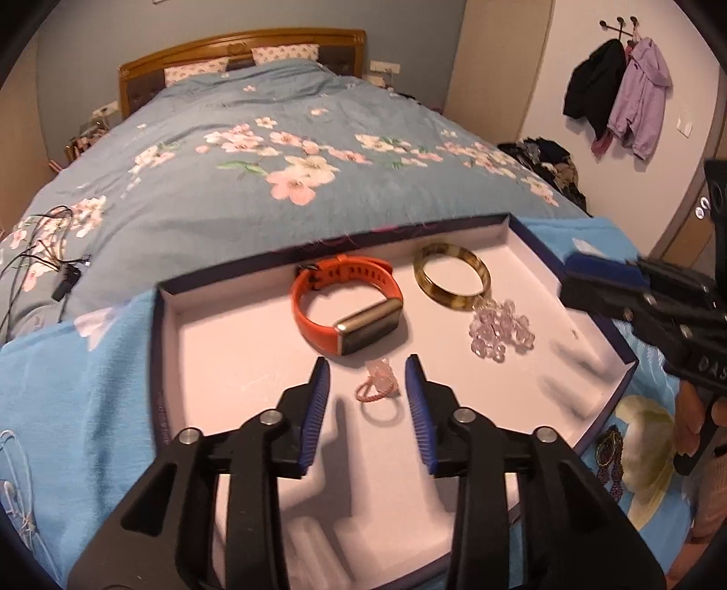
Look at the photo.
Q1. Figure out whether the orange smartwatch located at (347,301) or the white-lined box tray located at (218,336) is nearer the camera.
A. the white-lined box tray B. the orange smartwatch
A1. A.

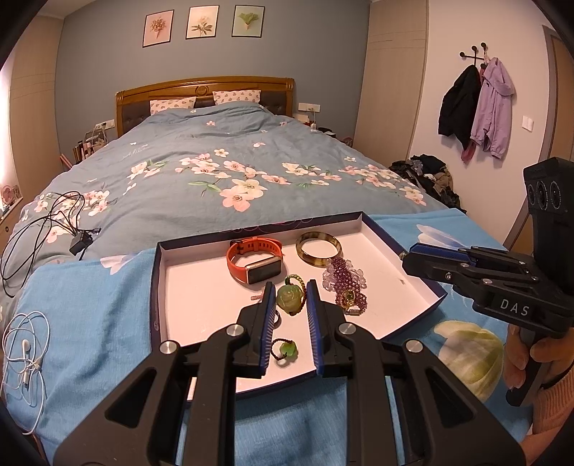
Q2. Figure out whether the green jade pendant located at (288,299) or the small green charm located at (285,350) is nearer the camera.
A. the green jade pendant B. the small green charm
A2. A.

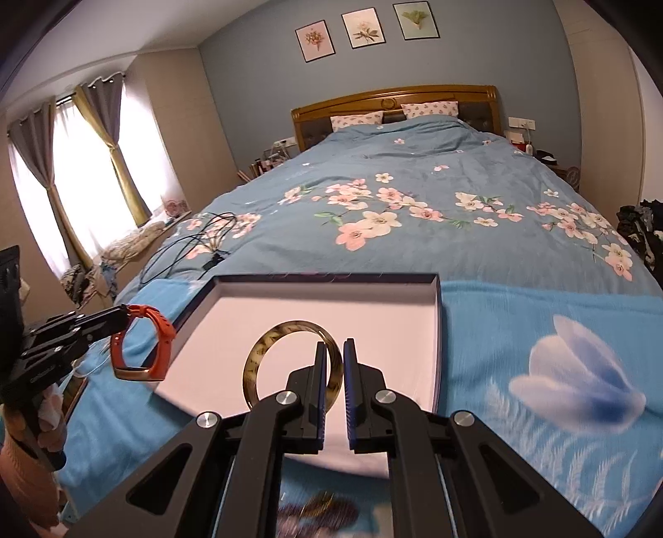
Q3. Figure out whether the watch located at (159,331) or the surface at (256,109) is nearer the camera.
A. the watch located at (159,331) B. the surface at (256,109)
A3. A.

